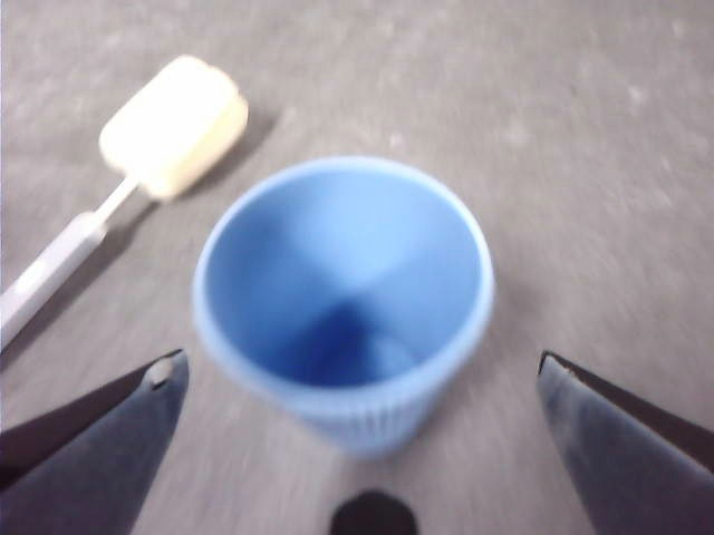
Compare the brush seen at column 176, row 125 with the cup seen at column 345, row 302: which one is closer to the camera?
The cup.
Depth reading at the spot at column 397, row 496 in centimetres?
Approximately 20 centimeters.
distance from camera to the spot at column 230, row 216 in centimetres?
Approximately 14 centimeters.
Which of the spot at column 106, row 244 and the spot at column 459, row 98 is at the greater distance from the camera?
The spot at column 459, row 98.
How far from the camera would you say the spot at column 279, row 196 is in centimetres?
Approximately 15 centimeters.
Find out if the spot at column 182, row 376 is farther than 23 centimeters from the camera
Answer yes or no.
No.
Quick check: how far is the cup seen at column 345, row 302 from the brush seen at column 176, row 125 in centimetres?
Approximately 14 centimeters.
